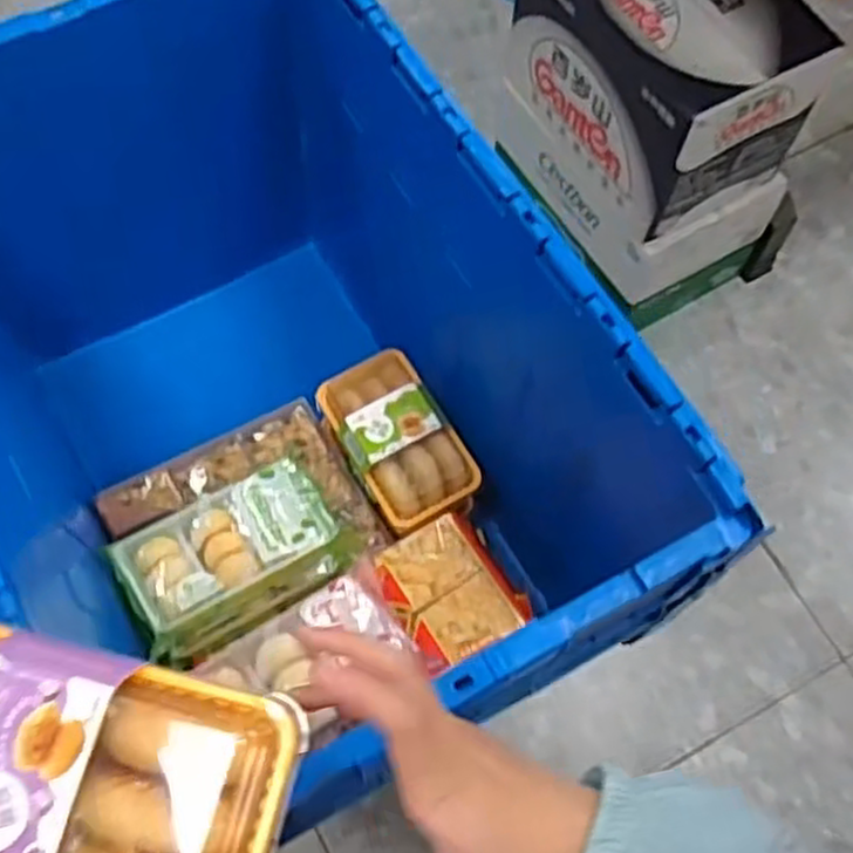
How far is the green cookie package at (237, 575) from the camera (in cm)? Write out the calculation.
Endpoints: (149, 650), (365, 537)
Physical size: about 19.7 cm
Apparent size = sqrt((365 - 149)^2 + (650 - 537)^2) = 244 px
Focal length: about 890 px
Distance from the camera = focal length * physical size / apparent size = 890 * 19.7 / 244 = 71.9 cm
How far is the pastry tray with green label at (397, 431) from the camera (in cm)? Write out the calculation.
Endpoints: (355, 365), (444, 514)
Physical size: about 15.5 cm
Apparent size = sqrt((444 - 355)^2 + (514 - 365)^2) = 174 px
Distance from the camera = focal length * physical size / apparent size = 890 * 15.5 / 174 = 79.3 cm
